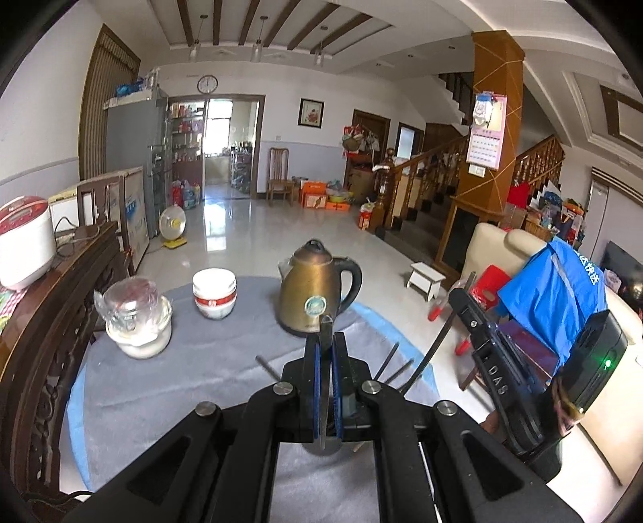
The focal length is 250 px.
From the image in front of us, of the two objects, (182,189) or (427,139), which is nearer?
(182,189)

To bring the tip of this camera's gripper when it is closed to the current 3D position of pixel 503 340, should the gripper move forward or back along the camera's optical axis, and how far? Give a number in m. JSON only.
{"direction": "forward", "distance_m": 0.046}

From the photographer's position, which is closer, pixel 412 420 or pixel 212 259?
pixel 412 420

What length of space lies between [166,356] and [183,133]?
4.431 meters

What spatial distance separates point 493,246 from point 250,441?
6.353 feet

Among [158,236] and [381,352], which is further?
[158,236]

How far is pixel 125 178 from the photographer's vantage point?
1.423 metres

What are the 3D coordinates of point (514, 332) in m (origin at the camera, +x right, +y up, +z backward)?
(0.986, -0.293, -0.948)

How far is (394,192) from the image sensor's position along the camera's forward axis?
304.2 cm

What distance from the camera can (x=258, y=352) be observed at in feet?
1.804

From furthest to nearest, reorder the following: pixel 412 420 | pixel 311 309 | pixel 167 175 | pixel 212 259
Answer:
pixel 167 175 > pixel 212 259 > pixel 311 309 > pixel 412 420

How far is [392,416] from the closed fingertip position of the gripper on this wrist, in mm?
70

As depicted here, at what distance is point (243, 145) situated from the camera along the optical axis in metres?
4.038

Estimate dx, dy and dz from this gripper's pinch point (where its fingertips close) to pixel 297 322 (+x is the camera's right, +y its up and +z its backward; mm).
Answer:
(-56, -80, -463)

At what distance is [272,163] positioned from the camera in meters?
4.220

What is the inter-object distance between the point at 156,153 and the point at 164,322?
2807mm

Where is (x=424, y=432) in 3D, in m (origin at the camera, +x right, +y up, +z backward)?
(0.035, -0.052, -0.065)

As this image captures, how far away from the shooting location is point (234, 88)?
3230 millimetres

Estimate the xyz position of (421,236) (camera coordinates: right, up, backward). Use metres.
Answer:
(1.220, 0.466, -2.786)

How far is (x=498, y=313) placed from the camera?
1.202 metres

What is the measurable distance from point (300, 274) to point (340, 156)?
4.762 meters

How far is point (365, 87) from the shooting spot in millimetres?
3931

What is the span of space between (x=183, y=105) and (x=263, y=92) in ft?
4.861

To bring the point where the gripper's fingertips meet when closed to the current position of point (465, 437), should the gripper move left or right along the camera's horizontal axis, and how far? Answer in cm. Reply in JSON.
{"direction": "right", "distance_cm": 4.5}

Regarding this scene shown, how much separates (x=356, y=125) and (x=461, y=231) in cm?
357.6

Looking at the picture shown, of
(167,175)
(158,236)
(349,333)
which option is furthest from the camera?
(167,175)

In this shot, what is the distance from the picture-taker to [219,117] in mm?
3527
